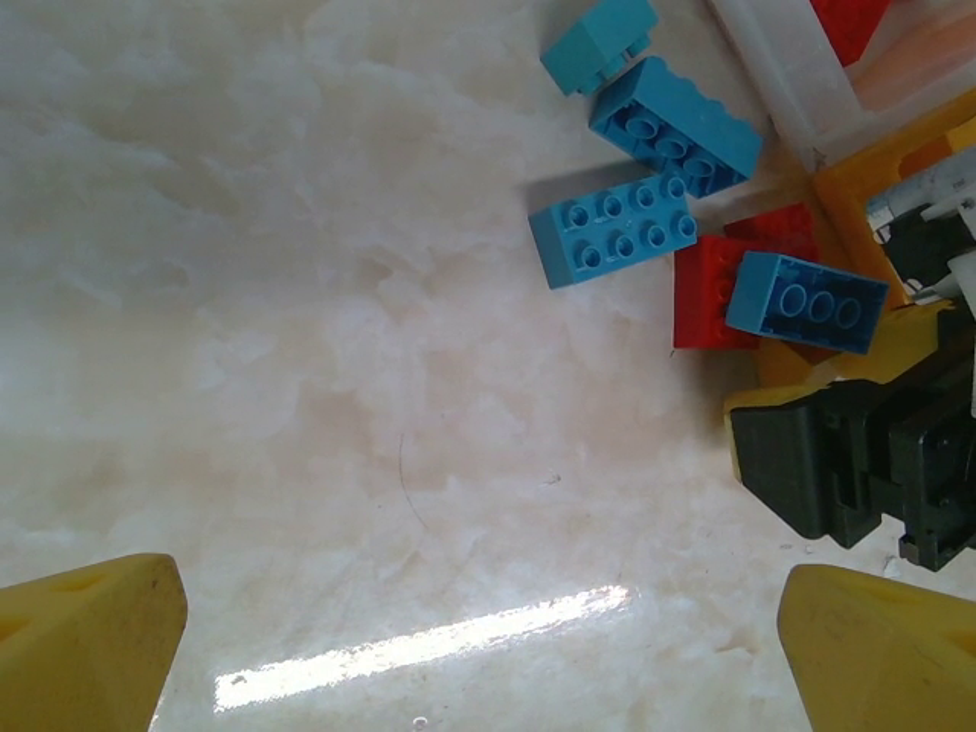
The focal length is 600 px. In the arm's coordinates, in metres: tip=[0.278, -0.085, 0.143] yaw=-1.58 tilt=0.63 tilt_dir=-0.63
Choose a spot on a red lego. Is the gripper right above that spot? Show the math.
Red lego: pixel (709, 288)
Where the gripper would land: (336, 480)
Error right in the image ≈ 0.152 m
Error up in the image ≈ 0.077 m
Image right, in the arm's axes = (cos(yaw), sin(yaw)) = (cos(-1.58), sin(-1.58)) = (-0.009, -1.000)
Image up, in the arm's axes = (-sin(yaw), cos(yaw)) = (1.000, -0.009)
Move = error right * image right + error up * image up = 0.152 * (-0.009, -1.000) + 0.077 * (1.000, -0.009) = (0.076, -0.153) m
New position = tip + move = (0.278, -0.085) + (0.076, -0.153) = (0.354, -0.238) m
Distance to move = sqrt(0.076^2 + (-0.153)^2) = 0.171 m
Lined up (within 0.02 m)? 0.171 >= 0.02, so no
